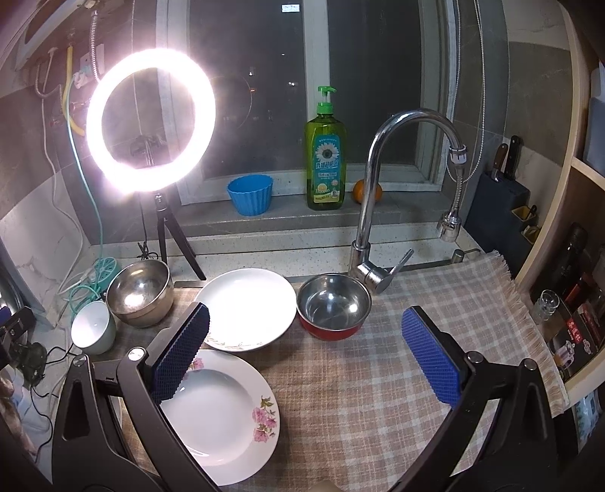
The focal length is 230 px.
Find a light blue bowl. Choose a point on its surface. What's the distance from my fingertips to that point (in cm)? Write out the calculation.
Where the fingertips would meet: pixel (304, 304), depth: about 12.9 cm
Light blue bowl: pixel (257, 193), depth: about 50.4 cm
Ahead = object depth - fingertip depth = 50.4 - 12.9 = 37.5 cm
Right of the fingertips: about -10.2 cm
Down from the fingertips: about -13.8 cm
Distance = sqrt(ahead^2 + right^2 + down^2) = sqrt(37.5^2 + (-10.2)^2 + (-13.8)^2) = 41.2 cm
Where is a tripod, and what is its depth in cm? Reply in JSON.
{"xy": [166, 219], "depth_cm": 41.4}
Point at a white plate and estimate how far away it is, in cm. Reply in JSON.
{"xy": [223, 412], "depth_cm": 23.3}
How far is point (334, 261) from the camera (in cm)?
53.7
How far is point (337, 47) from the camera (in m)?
0.425
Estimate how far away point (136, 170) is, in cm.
33.8
